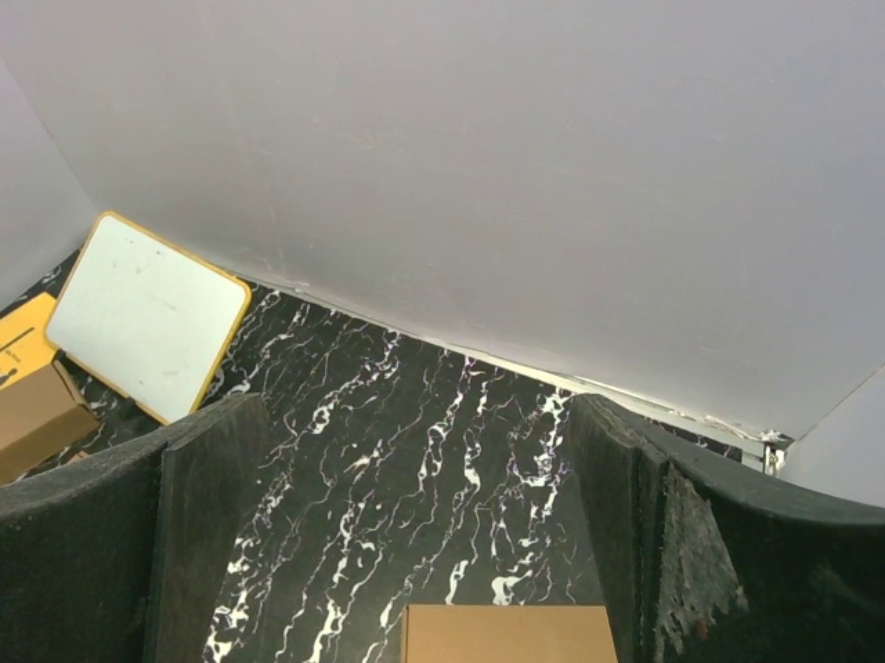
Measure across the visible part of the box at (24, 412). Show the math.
Physical span ≈ 10.4 cm
Opposite edges: (9, 387), (50, 454)
Span in pixels = √((50 - 9)² + (454 - 387)²) = 79 px
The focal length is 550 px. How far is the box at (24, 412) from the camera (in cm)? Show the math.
Depth = focal length · physical span / span in pixels = 550 · 10.4 / 79 = 72.4 cm
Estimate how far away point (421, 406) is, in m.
0.75
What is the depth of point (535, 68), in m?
0.51
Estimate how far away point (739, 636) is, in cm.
7.1
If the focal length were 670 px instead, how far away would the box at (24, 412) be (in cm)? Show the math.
Depth = focal length · physical span / span in pixels = 670 · 10.4 / 79 = 88.2 cm
